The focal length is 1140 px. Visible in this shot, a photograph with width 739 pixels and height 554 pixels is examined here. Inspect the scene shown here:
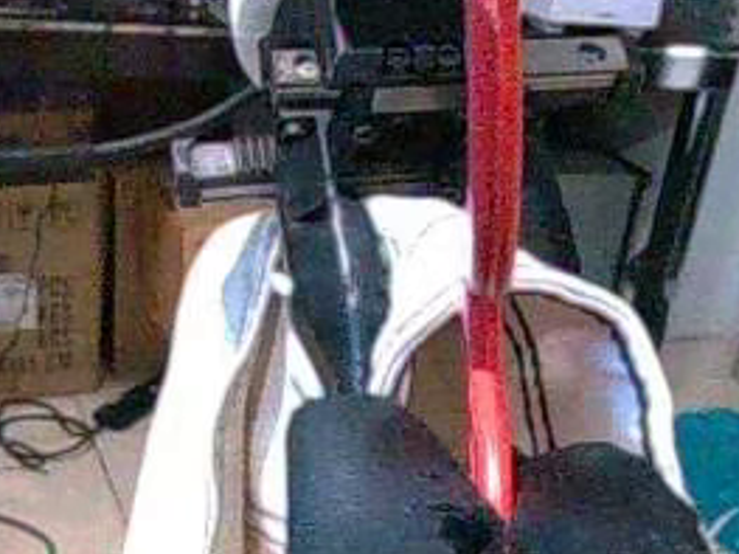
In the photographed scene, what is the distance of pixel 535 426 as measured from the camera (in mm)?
132

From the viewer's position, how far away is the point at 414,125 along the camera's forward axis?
0.718 feet

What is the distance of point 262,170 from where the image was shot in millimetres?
224

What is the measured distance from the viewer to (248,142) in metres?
0.24

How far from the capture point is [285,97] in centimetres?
21.5

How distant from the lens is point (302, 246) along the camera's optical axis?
19.9cm

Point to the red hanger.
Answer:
[479, 133]

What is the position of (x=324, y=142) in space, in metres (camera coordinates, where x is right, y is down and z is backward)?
(-0.008, -0.025, -0.211)

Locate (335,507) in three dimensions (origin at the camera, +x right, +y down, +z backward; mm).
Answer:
(-2, 15, -74)

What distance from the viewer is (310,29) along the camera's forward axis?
0.22m

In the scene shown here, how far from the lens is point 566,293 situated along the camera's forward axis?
129mm
